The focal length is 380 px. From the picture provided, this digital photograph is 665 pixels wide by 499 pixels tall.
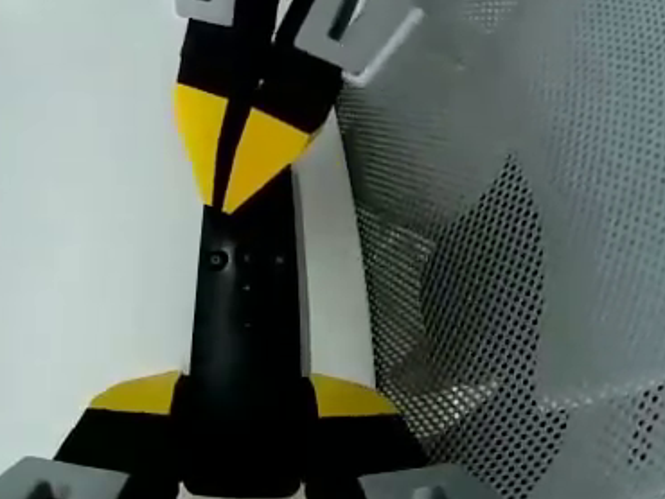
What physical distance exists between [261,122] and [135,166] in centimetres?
8.7

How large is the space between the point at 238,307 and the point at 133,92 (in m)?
0.147

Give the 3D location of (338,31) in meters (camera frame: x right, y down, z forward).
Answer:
(0.004, -0.058, 0.092)

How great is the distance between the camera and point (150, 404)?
8.5cm

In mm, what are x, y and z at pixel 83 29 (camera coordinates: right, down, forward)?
(-178, -163, 202)

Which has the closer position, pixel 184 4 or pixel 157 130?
pixel 184 4

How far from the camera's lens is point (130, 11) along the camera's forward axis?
0.736 feet

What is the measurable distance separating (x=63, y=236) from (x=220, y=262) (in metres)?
0.073

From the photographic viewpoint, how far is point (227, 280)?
127 millimetres

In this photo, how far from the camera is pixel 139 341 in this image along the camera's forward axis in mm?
123

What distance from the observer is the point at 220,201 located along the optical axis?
133 millimetres

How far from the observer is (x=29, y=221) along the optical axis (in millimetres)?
128

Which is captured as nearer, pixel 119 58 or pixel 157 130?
pixel 157 130

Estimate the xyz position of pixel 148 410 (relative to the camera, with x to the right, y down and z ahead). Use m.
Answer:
(-0.044, 0.043, 0.083)

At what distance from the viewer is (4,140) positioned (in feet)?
0.464

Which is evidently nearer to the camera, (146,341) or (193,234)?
(146,341)

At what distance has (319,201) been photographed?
6.97 inches

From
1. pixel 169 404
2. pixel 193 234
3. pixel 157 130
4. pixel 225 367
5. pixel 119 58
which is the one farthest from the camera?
pixel 119 58

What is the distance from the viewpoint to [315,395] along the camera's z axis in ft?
0.332

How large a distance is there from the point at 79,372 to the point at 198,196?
0.091 meters

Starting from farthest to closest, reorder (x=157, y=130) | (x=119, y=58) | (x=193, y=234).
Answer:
(x=119, y=58) → (x=157, y=130) → (x=193, y=234)

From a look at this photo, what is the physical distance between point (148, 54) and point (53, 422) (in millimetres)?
220

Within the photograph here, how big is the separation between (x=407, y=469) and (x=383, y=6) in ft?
0.359
